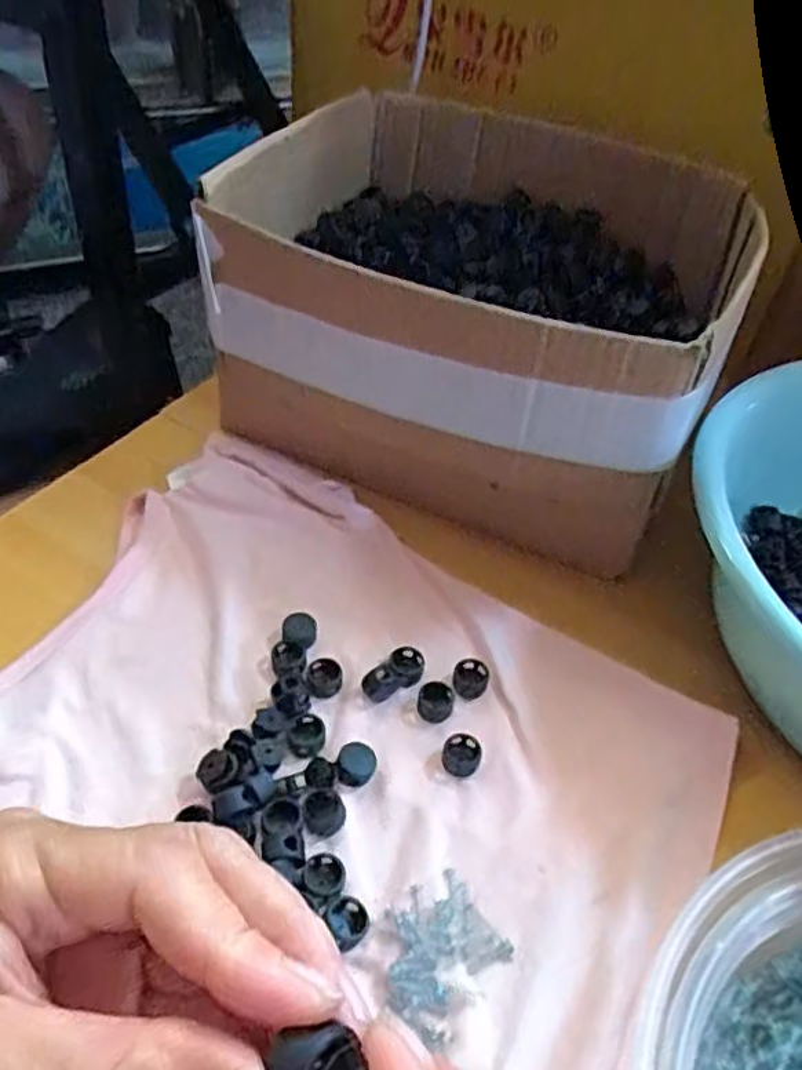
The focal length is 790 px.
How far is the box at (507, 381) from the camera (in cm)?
49.0
